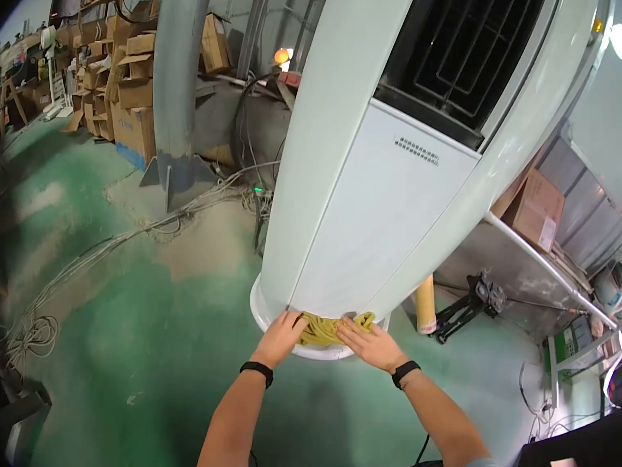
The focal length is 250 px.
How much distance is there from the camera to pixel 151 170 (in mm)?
920

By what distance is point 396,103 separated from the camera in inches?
8.68

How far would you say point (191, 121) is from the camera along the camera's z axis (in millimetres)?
815

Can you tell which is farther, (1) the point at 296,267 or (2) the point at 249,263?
(2) the point at 249,263

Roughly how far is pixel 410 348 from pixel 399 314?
0.140 metres

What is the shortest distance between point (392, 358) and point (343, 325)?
12.6 cm

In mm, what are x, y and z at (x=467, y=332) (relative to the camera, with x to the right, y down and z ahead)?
(675, 427, 873)

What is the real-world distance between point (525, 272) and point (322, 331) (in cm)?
98.7

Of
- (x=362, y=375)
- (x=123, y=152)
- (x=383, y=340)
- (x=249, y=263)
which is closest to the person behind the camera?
(x=383, y=340)

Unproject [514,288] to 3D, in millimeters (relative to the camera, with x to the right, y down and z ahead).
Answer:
(901, 240, 825)

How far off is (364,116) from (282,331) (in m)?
0.405

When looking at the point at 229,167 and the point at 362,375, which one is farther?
the point at 229,167

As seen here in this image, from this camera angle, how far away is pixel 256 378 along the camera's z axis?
1.204 ft

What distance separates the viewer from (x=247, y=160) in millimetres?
993

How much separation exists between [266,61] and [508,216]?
3.924 ft

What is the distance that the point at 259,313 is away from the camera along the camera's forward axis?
2.403 ft

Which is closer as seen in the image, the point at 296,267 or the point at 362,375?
the point at 296,267

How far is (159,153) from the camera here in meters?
0.831

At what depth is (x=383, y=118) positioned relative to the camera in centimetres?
23.1

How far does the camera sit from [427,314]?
77.0cm

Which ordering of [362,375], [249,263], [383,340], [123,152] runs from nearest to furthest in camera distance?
1. [383,340]
2. [362,375]
3. [249,263]
4. [123,152]

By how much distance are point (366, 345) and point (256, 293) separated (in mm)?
414

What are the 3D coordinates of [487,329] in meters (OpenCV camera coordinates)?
(0.833, 0.454, 0.918)
